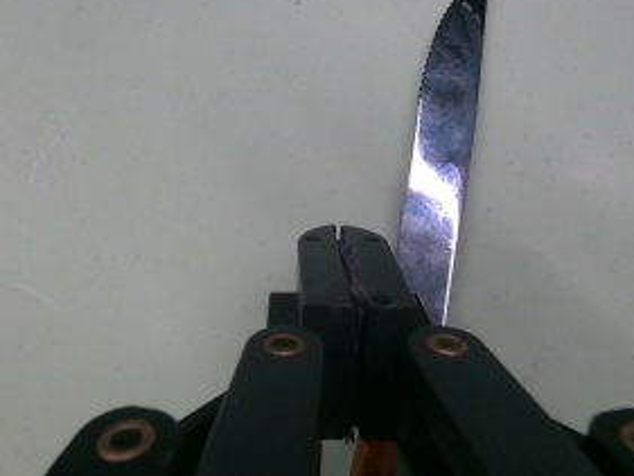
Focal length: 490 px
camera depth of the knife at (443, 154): 13 cm
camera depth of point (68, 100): 15 cm
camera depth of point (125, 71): 15 cm
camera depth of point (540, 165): 12 cm
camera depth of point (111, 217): 13 cm
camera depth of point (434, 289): 11 cm
